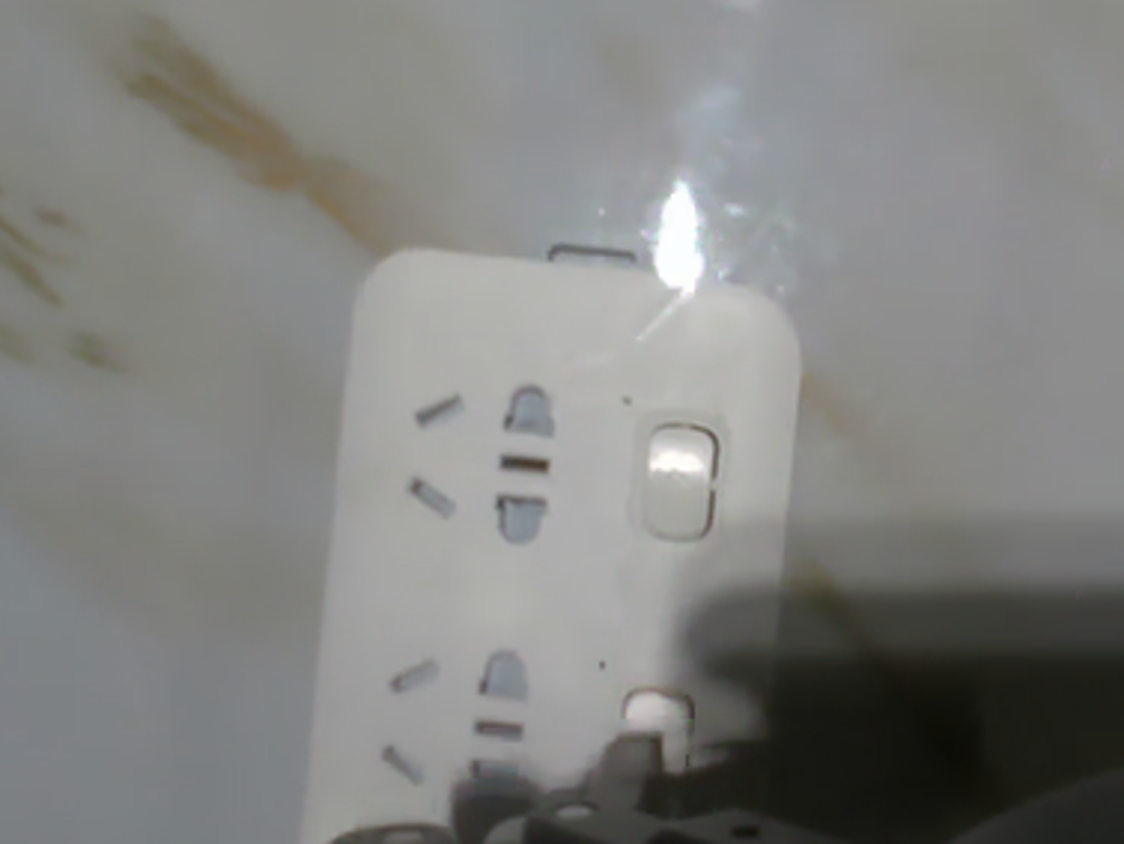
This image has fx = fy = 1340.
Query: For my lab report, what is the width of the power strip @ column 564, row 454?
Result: That'd be about 7.2 cm.
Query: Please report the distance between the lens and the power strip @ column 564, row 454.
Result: About 21.7 cm from the camera.
